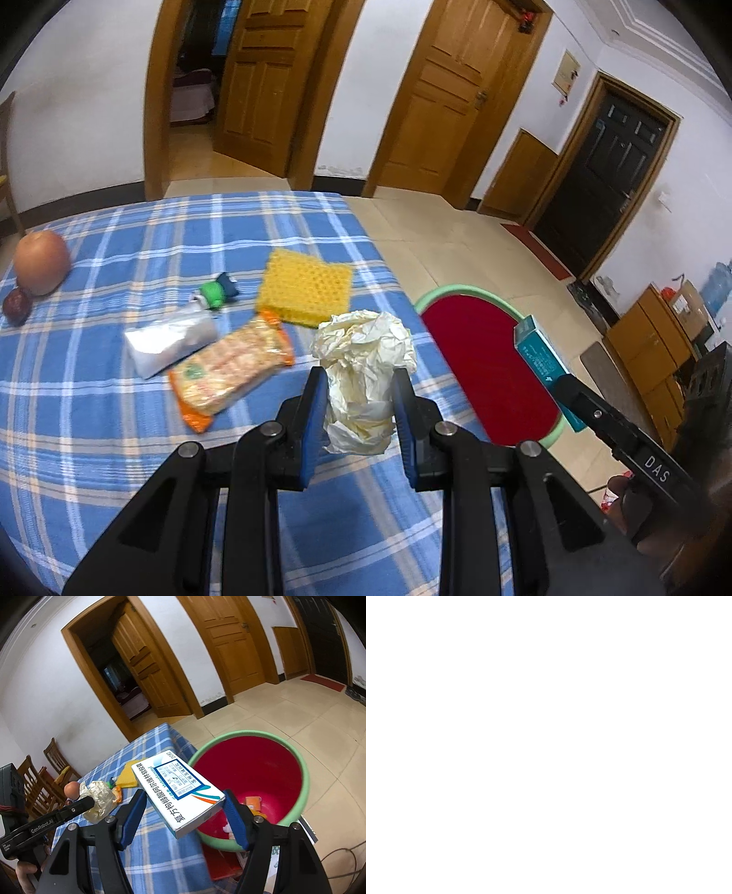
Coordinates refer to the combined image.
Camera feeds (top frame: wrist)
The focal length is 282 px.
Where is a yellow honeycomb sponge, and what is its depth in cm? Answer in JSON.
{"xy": [303, 286], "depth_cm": 24.3}
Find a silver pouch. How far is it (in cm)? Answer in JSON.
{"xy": [169, 339], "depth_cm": 15.9}
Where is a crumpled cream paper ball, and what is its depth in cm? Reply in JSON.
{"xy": [363, 362], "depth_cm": 11.5}
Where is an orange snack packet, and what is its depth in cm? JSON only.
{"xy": [228, 367], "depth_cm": 16.8}
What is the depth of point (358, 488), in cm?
15.6
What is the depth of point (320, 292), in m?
0.245
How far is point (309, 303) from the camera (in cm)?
23.0
